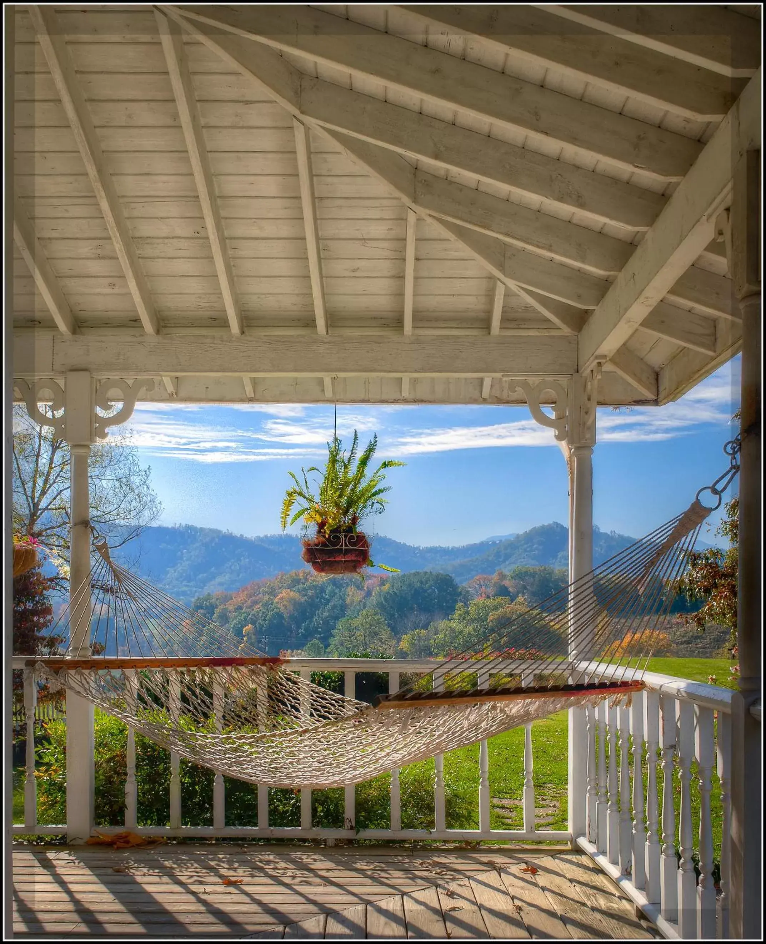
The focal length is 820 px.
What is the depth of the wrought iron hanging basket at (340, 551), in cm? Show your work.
Opposite edges: (301, 555), (370, 552)
Actual span ≈ 30.6 cm
Apparent span = √((370 − 301)² + (555 − 552)²) = 69 px
Depth = focal length × actual span ÷ apparent span = 820 × 30.6 ÷ 69 = 363.7 cm
